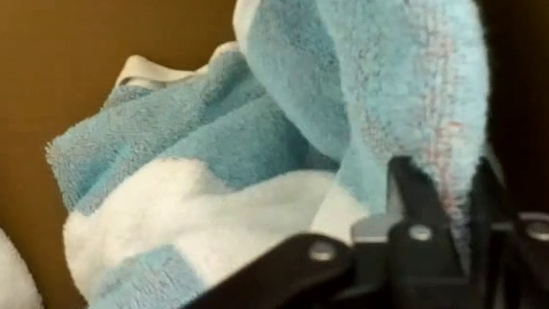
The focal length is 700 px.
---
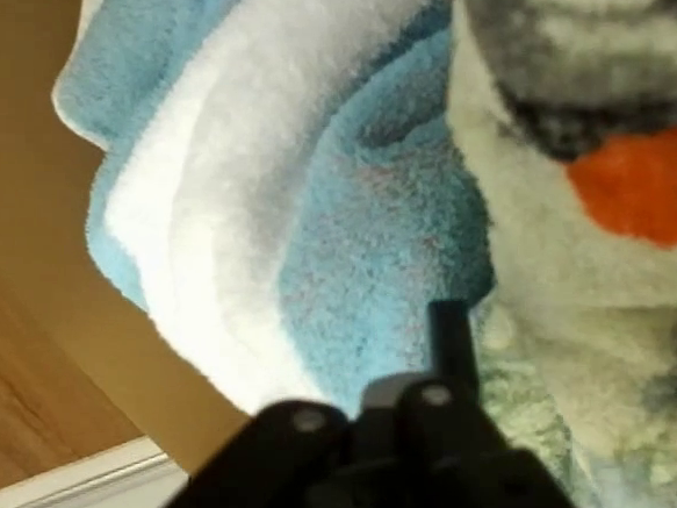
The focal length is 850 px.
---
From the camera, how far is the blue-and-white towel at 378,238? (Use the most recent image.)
around 18 cm

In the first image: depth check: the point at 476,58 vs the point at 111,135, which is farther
the point at 111,135

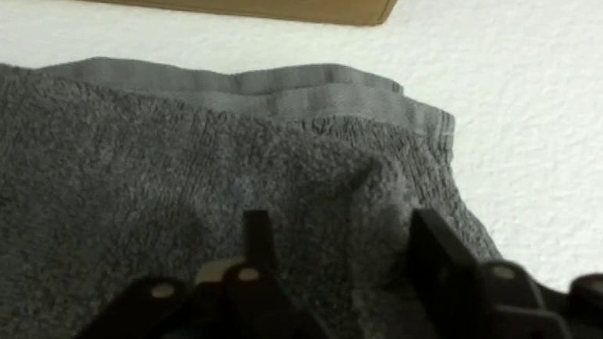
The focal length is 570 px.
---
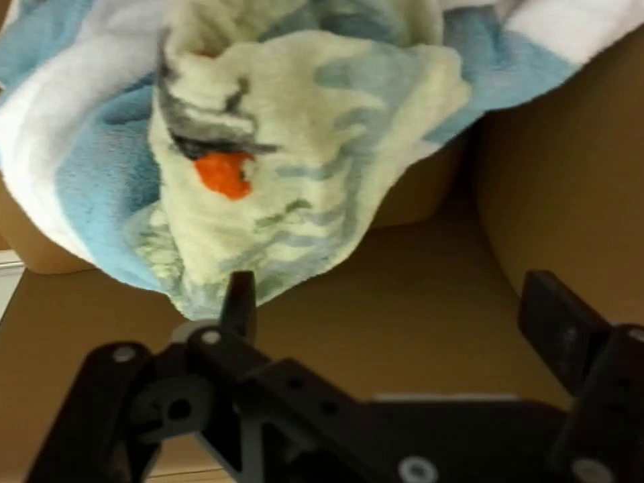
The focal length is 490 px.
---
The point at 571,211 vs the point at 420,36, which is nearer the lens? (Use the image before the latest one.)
the point at 571,211

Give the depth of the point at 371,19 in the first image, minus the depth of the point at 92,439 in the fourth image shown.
8 cm

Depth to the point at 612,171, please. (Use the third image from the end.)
around 14 cm

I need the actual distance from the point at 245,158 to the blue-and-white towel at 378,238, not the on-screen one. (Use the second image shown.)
around 5 cm

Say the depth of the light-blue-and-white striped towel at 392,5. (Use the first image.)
around 15 cm

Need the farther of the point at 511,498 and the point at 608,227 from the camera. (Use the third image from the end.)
the point at 608,227

